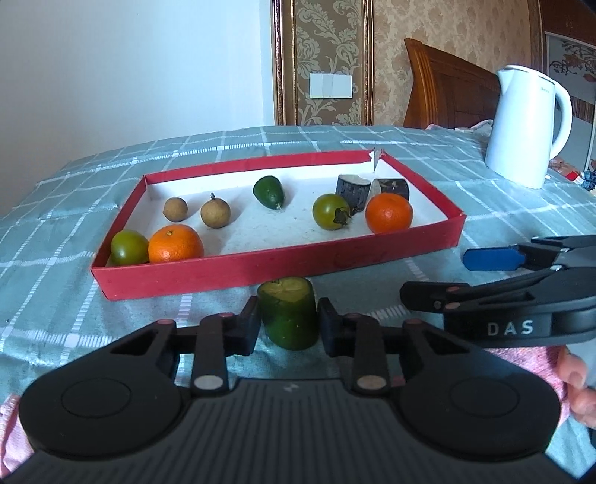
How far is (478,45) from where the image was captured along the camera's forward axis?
110.6cm

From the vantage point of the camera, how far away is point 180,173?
1.064 feet

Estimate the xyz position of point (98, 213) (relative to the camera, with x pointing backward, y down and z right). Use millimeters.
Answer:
(-306, -29, -254)

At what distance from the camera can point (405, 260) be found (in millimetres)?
222

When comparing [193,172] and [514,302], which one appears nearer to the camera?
[514,302]

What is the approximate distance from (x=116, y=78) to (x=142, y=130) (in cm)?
20.7

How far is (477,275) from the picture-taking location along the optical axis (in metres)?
0.199

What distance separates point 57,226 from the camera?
0.919ft

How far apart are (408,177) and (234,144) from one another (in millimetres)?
365

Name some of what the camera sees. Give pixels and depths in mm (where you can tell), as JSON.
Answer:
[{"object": "whole white kettle", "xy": [529, 127]}, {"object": "red tray", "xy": [261, 272], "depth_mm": 193}, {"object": "tabletop", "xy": [484, 209], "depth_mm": 303}]

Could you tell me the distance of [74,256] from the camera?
0.228 metres

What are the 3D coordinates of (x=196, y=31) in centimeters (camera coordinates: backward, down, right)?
(-67.1, -65.2, -29.6)

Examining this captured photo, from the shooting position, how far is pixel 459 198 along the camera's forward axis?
32.4 cm

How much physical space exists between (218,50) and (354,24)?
0.501 metres

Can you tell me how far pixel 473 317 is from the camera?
0.094m

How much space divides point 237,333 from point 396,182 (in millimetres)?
240

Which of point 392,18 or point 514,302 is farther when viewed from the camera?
point 392,18

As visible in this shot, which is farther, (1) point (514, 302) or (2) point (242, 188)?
(2) point (242, 188)
